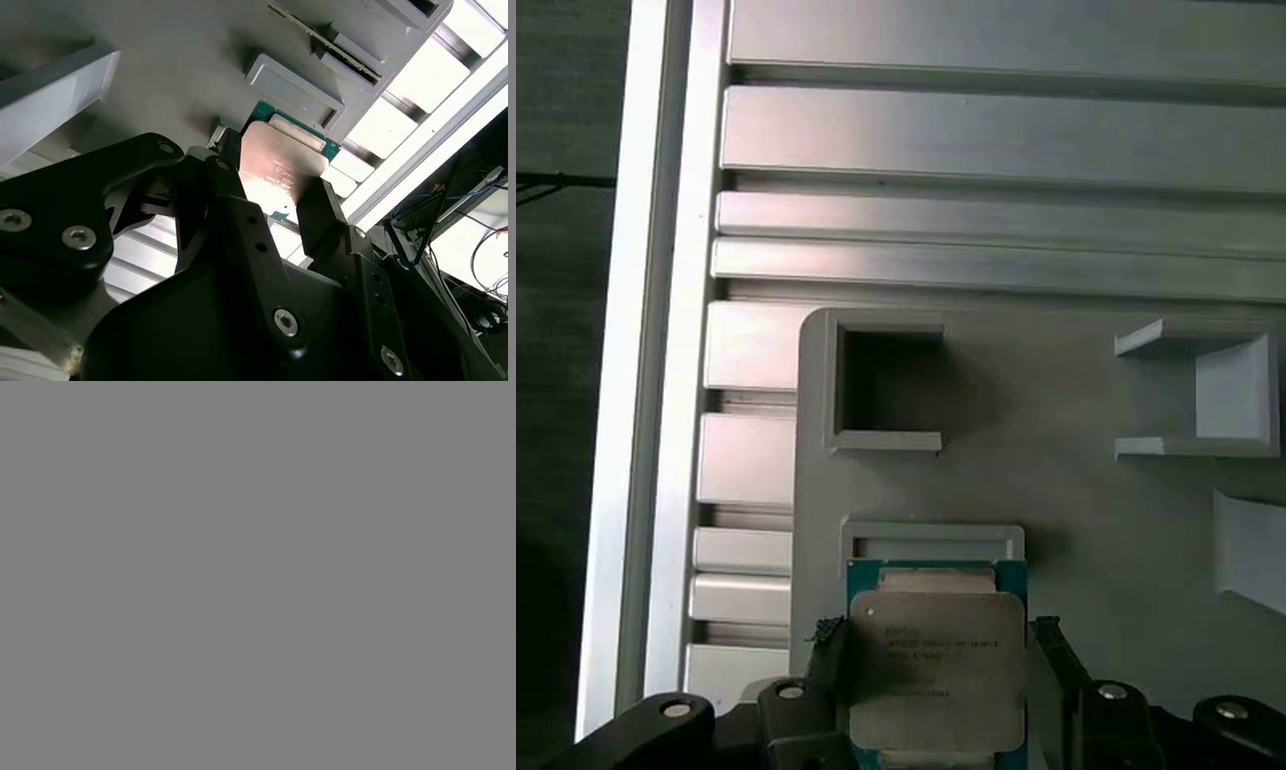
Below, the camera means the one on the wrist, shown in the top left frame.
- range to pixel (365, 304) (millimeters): 78
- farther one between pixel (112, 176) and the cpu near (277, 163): cpu near (277, 163)
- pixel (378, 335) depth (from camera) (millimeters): 70
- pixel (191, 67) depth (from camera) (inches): 7.0
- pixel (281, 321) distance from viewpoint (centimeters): 6.3
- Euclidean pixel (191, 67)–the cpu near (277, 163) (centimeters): 8.1
